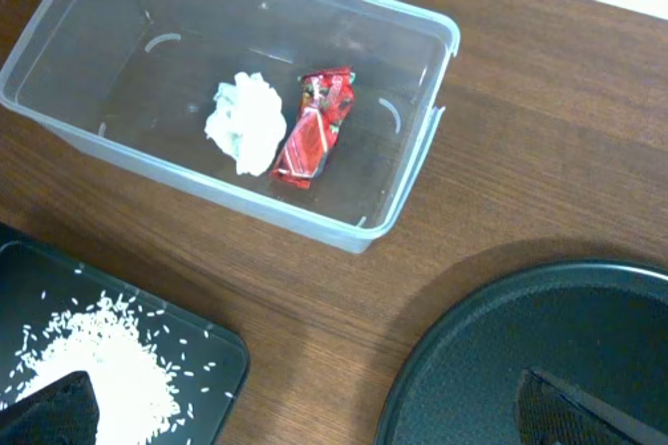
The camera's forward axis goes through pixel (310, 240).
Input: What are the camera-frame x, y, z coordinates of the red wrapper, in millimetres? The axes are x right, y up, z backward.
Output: (17, 141, -394)
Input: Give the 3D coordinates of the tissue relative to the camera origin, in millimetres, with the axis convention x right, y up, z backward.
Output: (-53, 99, -373)
